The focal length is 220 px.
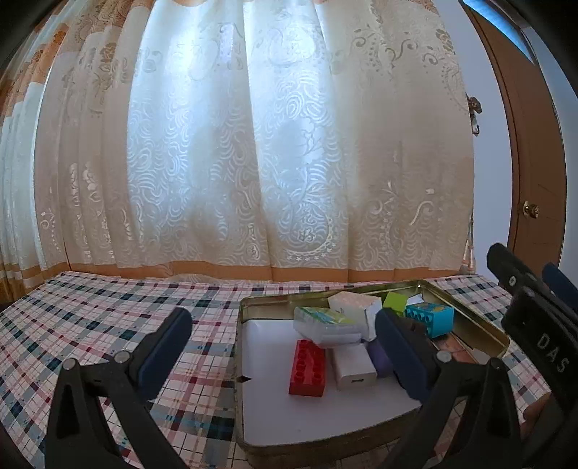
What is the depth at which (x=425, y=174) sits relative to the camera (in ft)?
1.114

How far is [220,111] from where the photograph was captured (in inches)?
12.45

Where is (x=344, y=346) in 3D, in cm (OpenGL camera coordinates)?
(6.6, -10.5, -21.1)

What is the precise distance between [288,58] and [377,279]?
0.461 m

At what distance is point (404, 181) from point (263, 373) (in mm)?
382

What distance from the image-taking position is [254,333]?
0.840 feet

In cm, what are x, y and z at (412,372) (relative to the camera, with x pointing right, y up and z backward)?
(4.8, -4.7, -6.2)

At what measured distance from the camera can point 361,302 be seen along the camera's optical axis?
227mm

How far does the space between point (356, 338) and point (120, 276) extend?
1.661ft

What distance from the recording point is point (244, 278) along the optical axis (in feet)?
1.387

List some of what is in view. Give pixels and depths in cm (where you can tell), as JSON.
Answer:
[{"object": "red brick", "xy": [308, 368], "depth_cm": 18.4}, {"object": "white box", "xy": [353, 366], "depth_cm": 18.1}, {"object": "clear case", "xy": [325, 325]}]

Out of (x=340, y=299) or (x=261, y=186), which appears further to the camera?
(x=261, y=186)

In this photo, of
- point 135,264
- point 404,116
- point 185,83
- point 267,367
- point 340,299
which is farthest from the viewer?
point 135,264

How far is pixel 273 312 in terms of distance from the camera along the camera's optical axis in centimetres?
28.0

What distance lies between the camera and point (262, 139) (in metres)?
0.348

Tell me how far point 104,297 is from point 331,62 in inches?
24.80

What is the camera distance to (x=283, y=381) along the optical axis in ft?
0.620

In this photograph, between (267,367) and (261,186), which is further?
(261,186)
